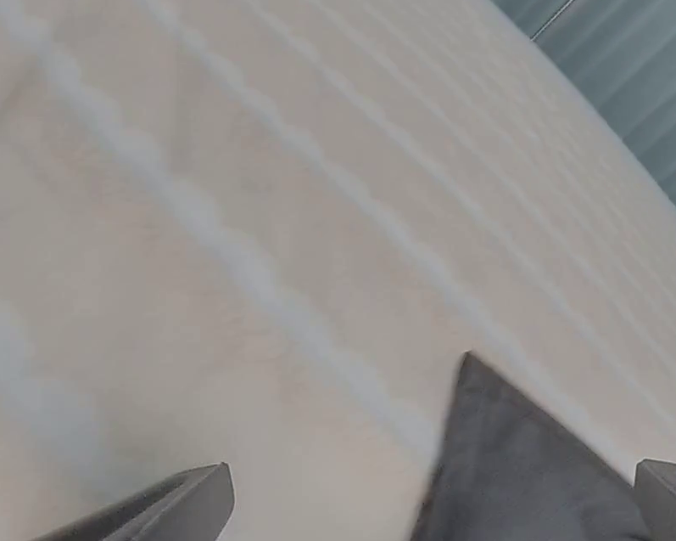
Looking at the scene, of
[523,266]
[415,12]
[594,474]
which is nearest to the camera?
[594,474]

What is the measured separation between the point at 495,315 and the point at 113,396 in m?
0.17

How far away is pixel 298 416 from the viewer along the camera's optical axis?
0.432ft

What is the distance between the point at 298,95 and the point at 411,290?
0.396 feet

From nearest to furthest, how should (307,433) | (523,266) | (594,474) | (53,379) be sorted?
(53,379) → (307,433) → (594,474) → (523,266)

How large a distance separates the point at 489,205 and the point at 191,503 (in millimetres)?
246

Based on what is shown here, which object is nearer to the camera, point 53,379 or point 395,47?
point 53,379

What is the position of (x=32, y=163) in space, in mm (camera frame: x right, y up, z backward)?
(-99, 33, -128)

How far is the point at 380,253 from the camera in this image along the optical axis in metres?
0.19

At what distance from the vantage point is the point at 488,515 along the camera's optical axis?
0.449 ft

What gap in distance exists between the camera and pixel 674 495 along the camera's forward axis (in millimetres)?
63

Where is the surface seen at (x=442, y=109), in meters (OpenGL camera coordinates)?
(0.078, 0.126, -0.323)

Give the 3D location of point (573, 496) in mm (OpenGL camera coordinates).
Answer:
(98, -100, -159)

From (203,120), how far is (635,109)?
1.36m

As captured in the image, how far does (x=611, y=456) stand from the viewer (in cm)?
19.6

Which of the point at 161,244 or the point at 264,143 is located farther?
the point at 264,143

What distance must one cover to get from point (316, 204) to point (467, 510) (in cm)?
13.2

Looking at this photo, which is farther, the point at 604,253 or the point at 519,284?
the point at 604,253

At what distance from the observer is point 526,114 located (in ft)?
1.52

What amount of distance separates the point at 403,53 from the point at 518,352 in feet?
0.88

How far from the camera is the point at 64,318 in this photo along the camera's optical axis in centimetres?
11.2

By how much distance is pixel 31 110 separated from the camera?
13.6 cm

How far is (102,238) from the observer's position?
130mm
